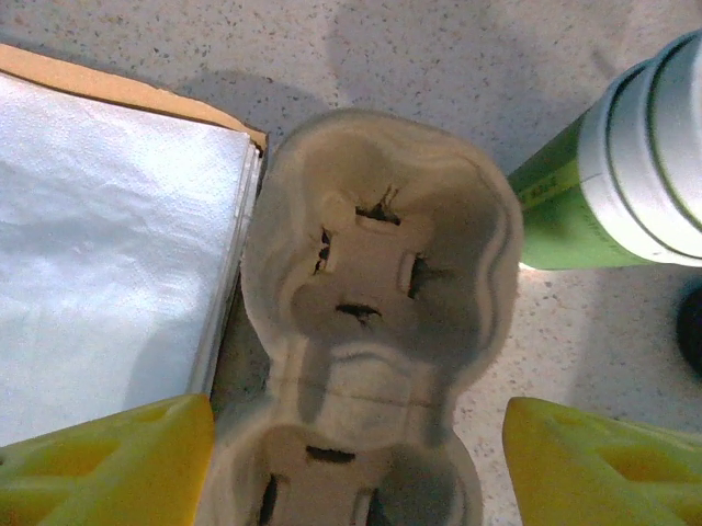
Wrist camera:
Operator: Camera-to-brown pulp cup carrier near (373, 274) range? Reply in plain English.
Robot: Its depth is about 20.1 centimetres.
Operator: For this image, determine the depth of the spot at pixel (453, 194). Reply in plain English.
Robot: Around 18.4 centimetres.
Operator: How far is the spot at pixel (226, 263) from where the picture was taken? Reply in plain English.
Robot: Approximately 19.6 centimetres.
Operator: Seen from the camera, which is farther off, the spot at pixel (638, 195) or the spot at pixel (552, 206)? Reply in plain English.
Robot: The spot at pixel (552, 206) sits farther back.
Operator: What's the depth of the spot at pixel (249, 484) in this frame? Reply in plain English.
Robot: It's roughly 15.1 centimetres from the lens.
Operator: Straight-line distance, the brown pulp cup carrier near (373, 274) to the spot at pixel (552, 206)? Reply in plain English.
Robot: Estimated: 9.0 centimetres.
Operator: Guess how far the spot at pixel (63, 347) is from the lens. Reply in plain English.
Robot: About 17.9 centimetres from the camera.
